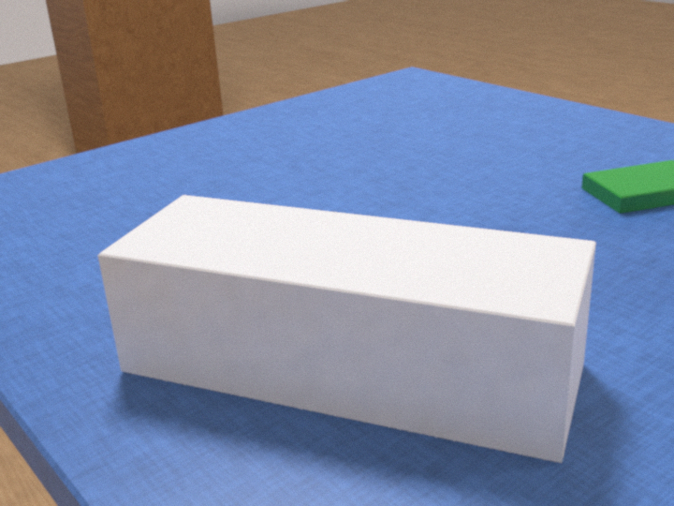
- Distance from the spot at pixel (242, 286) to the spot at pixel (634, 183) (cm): 31.6 cm
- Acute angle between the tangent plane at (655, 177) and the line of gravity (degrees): 90°
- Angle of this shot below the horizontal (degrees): 26°
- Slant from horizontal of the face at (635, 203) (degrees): 90°
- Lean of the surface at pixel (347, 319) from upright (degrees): 0°
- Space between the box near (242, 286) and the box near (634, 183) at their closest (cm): 18.0 cm
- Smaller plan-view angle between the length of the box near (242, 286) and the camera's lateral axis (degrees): 22°
